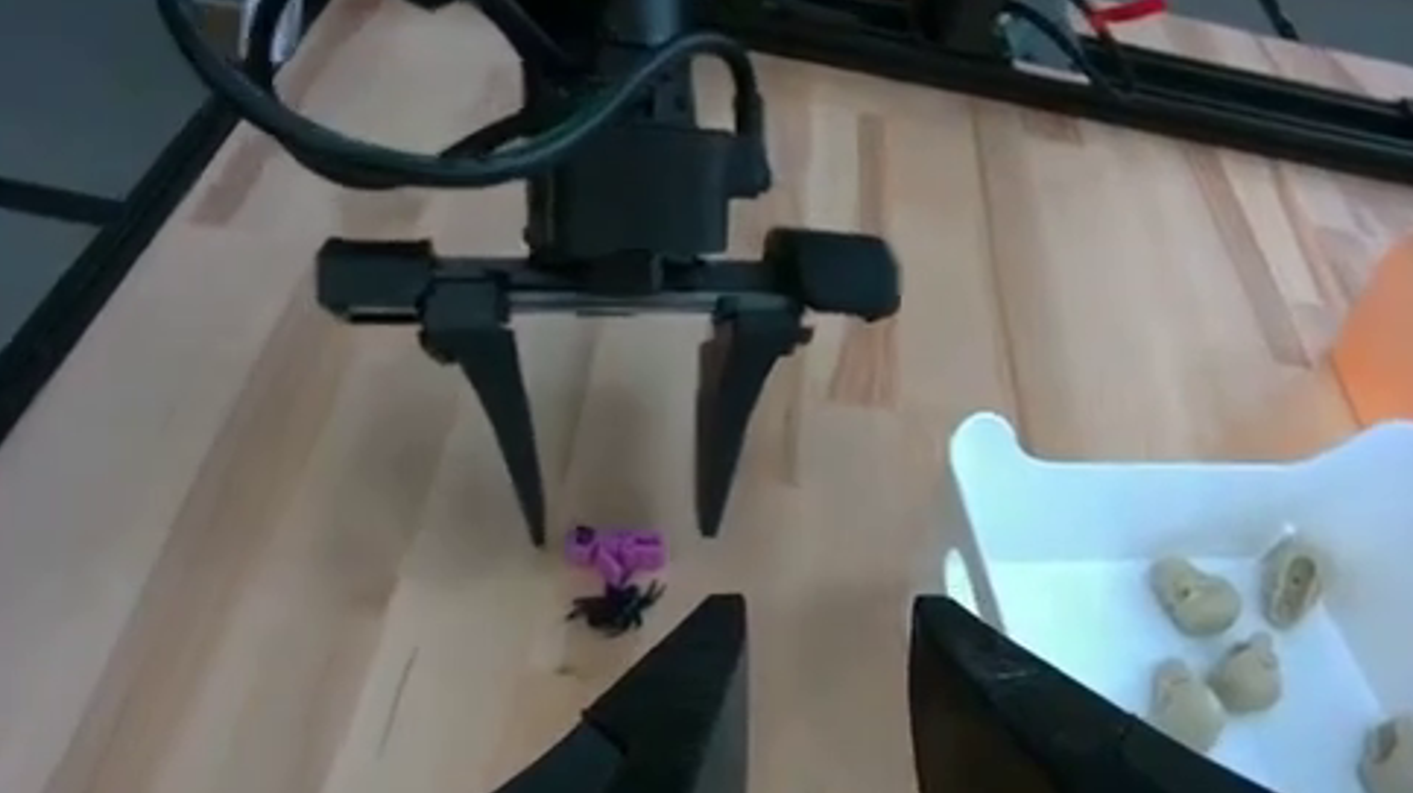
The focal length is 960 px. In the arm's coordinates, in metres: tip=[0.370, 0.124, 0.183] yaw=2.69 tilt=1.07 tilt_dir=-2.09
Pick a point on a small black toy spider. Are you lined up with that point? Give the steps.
Small black toy spider: at (609, 613)
Going straight down, the gripper lands: below the picture
Error right in the picture ≈ -0.037 m
Error up in the picture ≈ 0.119 m
Picture right, in the arm's axes = (cos(yaw), sin(yaw)) = (cos(2.69), sin(2.69)) = (-0.900, 0.436)
Picture up, in the arm's axes = (-sin(yaw), cos(yaw)) = (-0.436, -0.900)
Move = error right * picture right + error up * picture up = -0.037 * (-0.900, 0.436) + 0.119 * (-0.436, -0.900) = (-0.019, -0.123) m
Goal = tip + move = (0.370, 0.124) + (-0.019, -0.123) = (0.351, 0.001) m
Length of the move = sqrt((-0.019)^2 + (-0.123)^2) = 0.124 m
Lined up (within 0.02 m)? 0.124 >= 0.02, so no
